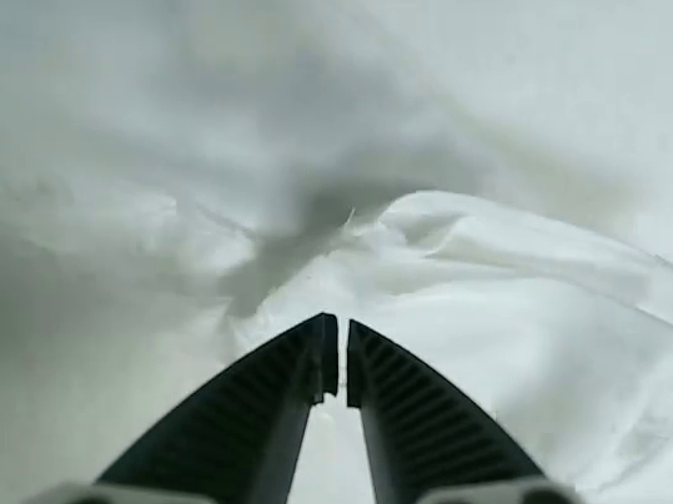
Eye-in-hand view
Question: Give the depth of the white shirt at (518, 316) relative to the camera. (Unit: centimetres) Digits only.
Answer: 19.8

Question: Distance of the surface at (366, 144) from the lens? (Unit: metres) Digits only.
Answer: 0.180

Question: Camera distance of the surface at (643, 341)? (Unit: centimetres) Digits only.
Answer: 19.9

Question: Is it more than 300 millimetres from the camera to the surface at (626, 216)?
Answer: no

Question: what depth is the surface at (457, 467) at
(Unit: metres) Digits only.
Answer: 0.086

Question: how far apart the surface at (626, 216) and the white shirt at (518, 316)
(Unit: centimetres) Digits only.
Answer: 4.9

